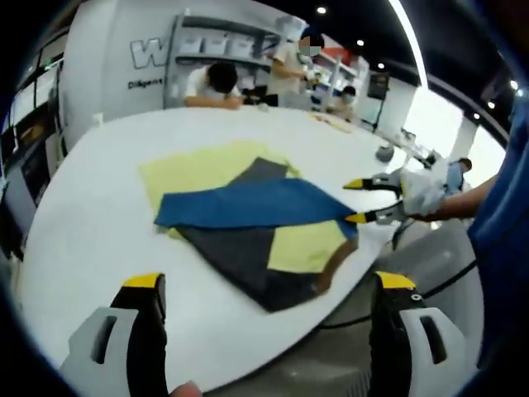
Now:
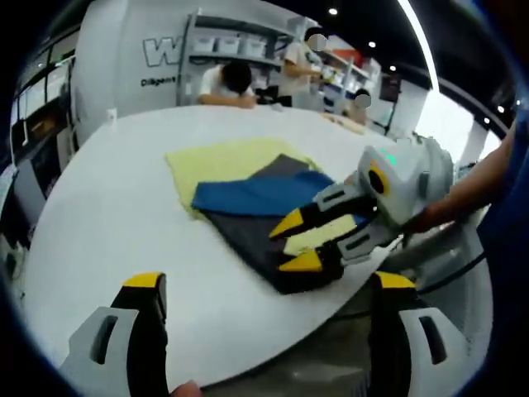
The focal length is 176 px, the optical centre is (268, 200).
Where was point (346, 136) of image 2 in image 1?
[333, 136]
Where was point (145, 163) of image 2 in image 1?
[125, 172]
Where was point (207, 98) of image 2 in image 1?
[191, 100]
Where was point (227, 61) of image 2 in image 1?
[213, 62]
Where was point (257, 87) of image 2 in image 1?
[244, 87]
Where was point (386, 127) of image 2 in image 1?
[374, 125]
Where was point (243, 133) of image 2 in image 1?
[225, 136]
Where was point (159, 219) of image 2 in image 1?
[138, 232]
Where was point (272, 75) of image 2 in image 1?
[259, 75]
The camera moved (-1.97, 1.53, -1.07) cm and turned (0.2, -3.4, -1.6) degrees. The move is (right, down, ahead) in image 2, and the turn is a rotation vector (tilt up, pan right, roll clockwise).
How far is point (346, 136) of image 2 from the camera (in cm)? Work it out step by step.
Same point in image 1: (333, 136)
Lens distortion: too large to triangulate
Depth by eye ≈ 91.5 cm
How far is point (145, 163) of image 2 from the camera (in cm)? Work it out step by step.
Same point in image 1: (125, 172)
Lens distortion: too large to triangulate
Depth by eye ≈ 34.2 cm
